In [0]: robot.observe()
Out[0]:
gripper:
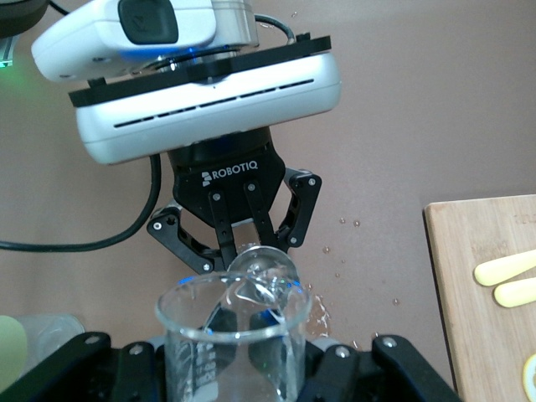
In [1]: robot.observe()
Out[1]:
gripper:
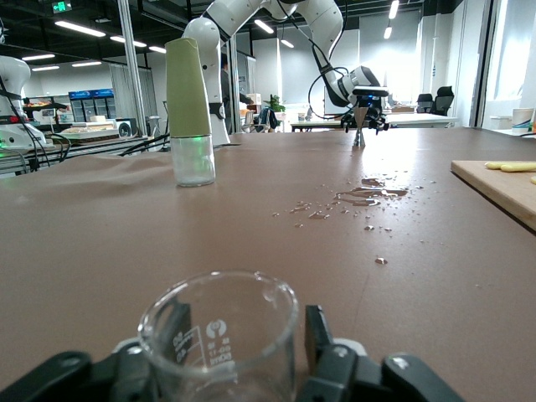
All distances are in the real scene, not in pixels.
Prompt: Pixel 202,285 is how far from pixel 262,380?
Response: 4.4 centimetres

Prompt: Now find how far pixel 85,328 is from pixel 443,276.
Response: 24.0 centimetres

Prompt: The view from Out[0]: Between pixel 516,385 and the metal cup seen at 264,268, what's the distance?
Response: 28.8 centimetres

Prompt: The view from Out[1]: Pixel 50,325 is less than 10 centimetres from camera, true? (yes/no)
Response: no

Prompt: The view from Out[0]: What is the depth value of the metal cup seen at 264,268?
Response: 19.3 centimetres

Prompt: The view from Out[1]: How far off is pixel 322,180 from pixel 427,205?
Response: 19.6 centimetres

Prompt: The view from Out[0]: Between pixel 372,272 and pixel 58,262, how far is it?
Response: 39.4 centimetres

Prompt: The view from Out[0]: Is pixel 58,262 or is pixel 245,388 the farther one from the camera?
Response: pixel 58,262

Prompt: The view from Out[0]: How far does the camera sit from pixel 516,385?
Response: 30.0 centimetres

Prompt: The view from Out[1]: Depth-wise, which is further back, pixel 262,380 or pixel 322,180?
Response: pixel 322,180

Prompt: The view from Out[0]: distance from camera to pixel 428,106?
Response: 41.1 centimetres

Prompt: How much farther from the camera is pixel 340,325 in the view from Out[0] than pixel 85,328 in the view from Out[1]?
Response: 16.1 centimetres

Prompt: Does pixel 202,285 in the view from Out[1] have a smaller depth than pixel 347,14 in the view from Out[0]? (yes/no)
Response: yes

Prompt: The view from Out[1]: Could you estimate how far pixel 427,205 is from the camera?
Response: 39.3 centimetres

